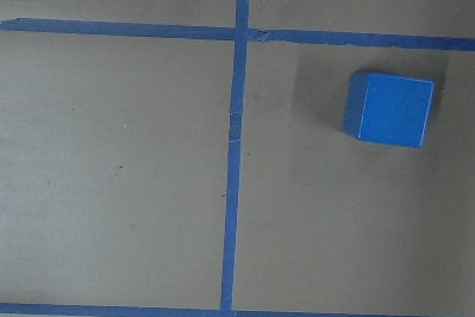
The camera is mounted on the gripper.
width of the blue block?

roughly 2.4 inches

Estimate depth: the blue block.

roughly 15.9 inches

